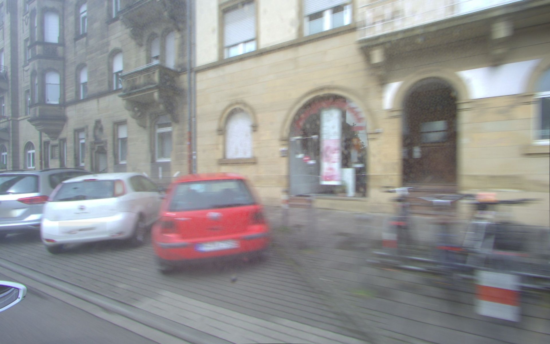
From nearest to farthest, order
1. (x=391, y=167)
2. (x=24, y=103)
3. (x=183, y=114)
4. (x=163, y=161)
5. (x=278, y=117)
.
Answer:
(x=391, y=167)
(x=278, y=117)
(x=183, y=114)
(x=163, y=161)
(x=24, y=103)

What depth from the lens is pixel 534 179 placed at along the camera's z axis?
20.8 feet

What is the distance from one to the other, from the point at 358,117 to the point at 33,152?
24066 millimetres

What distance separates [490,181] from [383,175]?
7.92 feet

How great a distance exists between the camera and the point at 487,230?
3653mm

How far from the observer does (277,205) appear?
9.74 metres

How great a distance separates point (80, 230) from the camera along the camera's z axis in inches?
202

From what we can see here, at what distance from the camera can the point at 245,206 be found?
4.05 meters

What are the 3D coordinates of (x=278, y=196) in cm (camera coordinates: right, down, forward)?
(12, 65, 974)

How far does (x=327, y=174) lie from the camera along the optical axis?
9.20m

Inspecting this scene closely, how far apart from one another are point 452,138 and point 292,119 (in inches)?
213

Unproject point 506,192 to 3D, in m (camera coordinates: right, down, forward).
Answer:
(5.42, 0.34, 6.58)

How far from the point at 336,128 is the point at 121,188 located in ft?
20.9

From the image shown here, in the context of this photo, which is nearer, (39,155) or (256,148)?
(256,148)

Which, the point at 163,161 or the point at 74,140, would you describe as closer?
the point at 163,161

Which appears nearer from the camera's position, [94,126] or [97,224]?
[97,224]

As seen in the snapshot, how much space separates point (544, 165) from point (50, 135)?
24095 mm

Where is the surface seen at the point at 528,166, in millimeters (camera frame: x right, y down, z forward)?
(5729, -223, 6359)

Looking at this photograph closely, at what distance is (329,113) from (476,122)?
3982 millimetres

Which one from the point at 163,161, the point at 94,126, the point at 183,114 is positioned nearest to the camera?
the point at 183,114

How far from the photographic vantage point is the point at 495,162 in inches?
262

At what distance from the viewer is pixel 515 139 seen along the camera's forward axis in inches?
255

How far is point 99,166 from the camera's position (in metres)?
16.4
